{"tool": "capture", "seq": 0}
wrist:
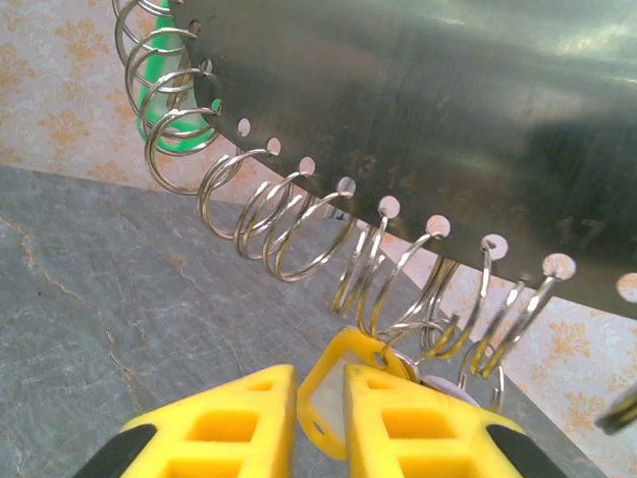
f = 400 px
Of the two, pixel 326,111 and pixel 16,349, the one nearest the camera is pixel 326,111.
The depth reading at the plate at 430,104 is 6 centimeters.
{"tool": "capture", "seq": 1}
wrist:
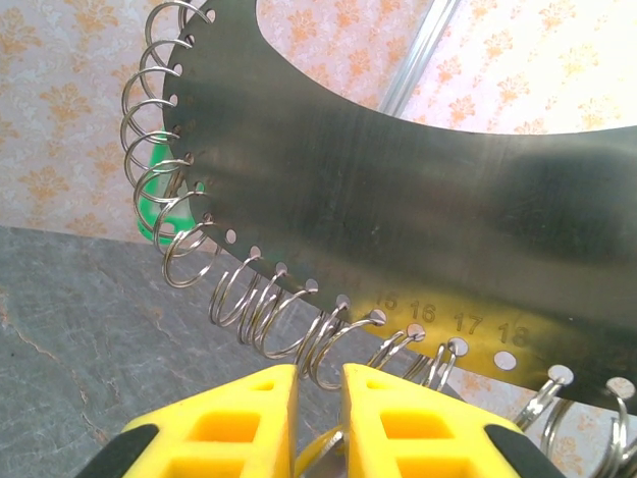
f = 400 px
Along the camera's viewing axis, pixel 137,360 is 41 centimeters out.
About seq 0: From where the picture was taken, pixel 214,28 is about 9 centimeters away.
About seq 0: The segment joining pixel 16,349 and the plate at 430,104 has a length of 35 centimeters.
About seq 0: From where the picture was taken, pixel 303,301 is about 52 centimeters away.
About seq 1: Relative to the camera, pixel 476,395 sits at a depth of 63 centimeters.
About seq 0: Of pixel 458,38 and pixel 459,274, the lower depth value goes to pixel 458,38.
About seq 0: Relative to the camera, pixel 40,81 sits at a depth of 51 centimeters.
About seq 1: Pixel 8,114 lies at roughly 51 centimeters from the camera.
